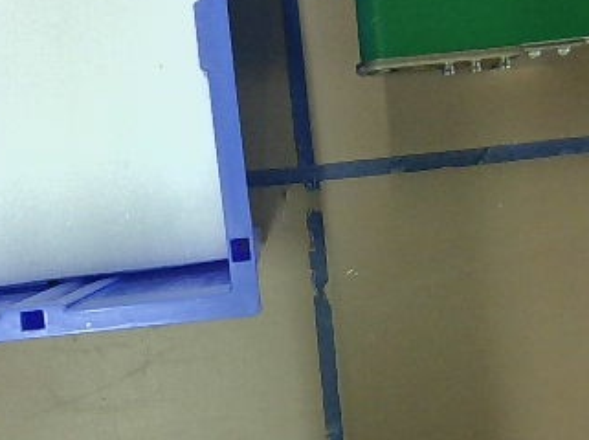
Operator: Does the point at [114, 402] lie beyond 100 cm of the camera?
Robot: Nope
